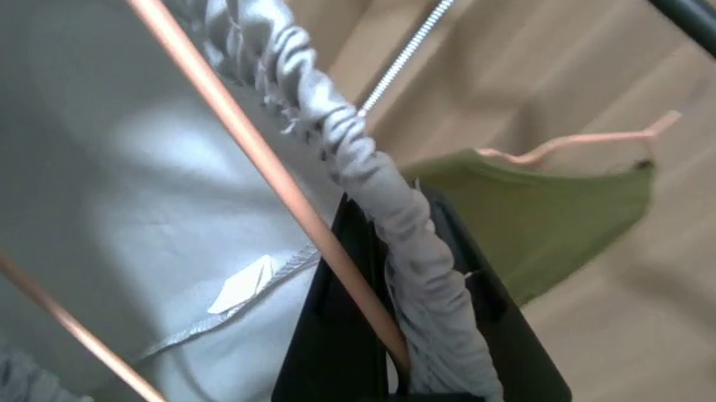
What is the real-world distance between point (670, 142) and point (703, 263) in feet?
0.605

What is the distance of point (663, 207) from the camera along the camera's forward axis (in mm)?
549

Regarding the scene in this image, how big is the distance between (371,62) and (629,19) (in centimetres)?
34.0

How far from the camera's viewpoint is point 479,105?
2.004ft

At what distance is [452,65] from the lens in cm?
58.4

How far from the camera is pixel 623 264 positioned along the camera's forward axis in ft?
1.992

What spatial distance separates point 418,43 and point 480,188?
0.349 meters

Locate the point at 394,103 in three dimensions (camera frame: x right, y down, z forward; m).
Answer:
(0.056, -0.152, 0.646)

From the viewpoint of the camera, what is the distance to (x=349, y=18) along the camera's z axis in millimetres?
613

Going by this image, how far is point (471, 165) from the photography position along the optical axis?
0.296 metres

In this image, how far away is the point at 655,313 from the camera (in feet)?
2.023

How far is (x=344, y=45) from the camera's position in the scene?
640 millimetres

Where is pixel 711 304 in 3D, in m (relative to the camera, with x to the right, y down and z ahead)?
(0.507, 0.149, 0.574)

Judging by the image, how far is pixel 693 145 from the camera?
503mm

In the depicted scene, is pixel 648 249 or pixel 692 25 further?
pixel 648 249

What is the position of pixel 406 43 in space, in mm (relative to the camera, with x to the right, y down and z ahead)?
(71, -229, 604)

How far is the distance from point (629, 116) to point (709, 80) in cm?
8.5

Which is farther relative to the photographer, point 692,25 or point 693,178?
point 693,178

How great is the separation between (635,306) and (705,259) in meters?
0.121

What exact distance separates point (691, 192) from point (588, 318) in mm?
259

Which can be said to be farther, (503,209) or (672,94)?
(672,94)
